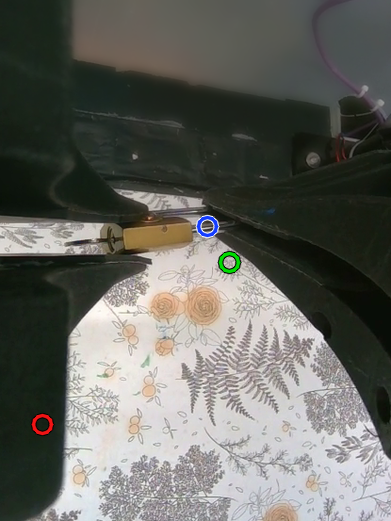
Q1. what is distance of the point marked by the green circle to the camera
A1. 15.7 inches.

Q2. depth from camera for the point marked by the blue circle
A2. 5.8 inches.

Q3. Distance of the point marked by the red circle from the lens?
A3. 1.3 inches.

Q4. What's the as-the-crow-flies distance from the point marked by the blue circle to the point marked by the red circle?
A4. 4.7 inches.

